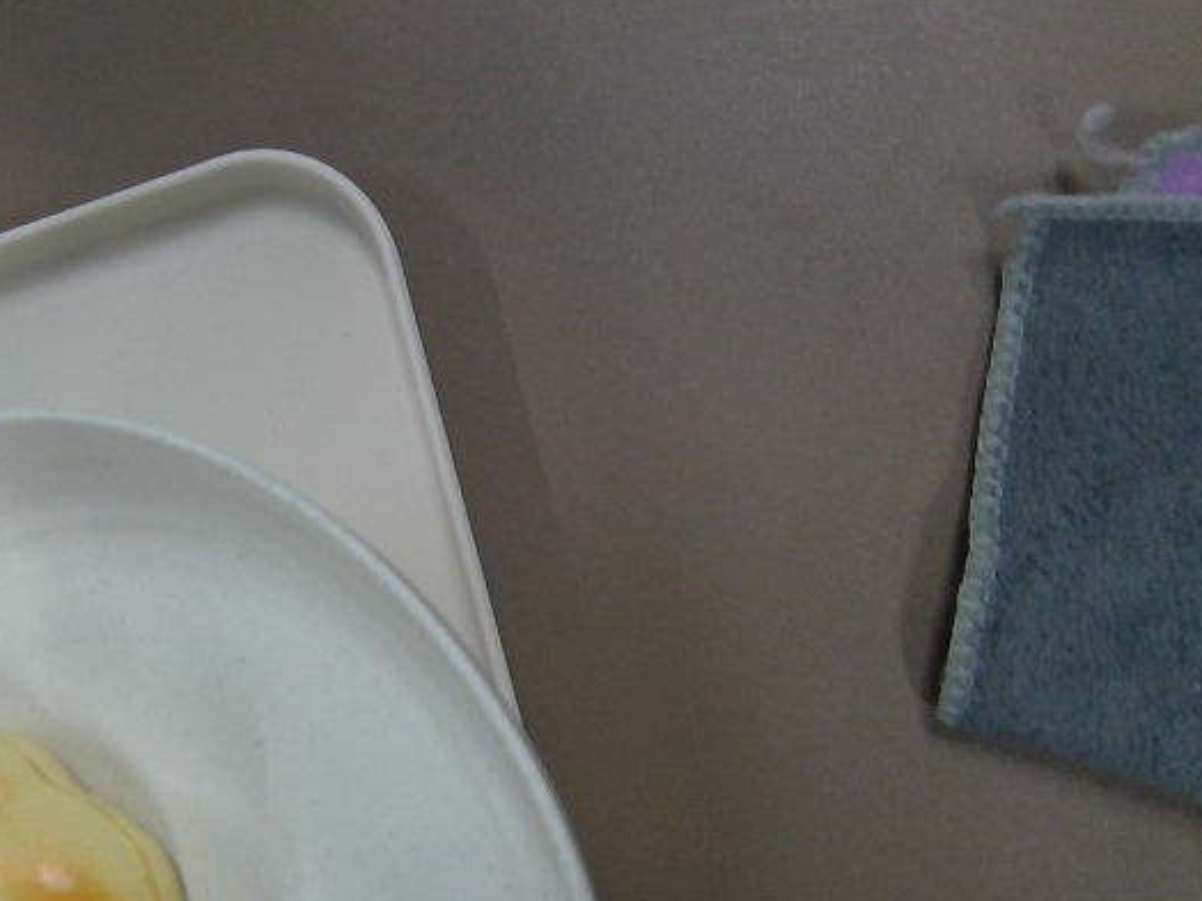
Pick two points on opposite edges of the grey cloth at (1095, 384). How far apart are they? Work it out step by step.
Actual span ≈ 13.5 cm
Endpoints: (1095, 108), (1095, 771)
Span in pixels = 771 − 108 = 663 px
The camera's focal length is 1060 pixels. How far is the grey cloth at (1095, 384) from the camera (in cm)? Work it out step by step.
Distance from the camera = focal length × actual span ÷ span in pixels = 1060 × 13.5 ÷ 663 = 21.6 cm
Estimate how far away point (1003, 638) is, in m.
0.21
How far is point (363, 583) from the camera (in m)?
0.19
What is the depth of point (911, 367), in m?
0.23
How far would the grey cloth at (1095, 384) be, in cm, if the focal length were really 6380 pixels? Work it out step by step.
Distance from the camera = focal length × actual span ÷ span in pixels = 6380 × 13.5 ÷ 663 = 129.9 cm
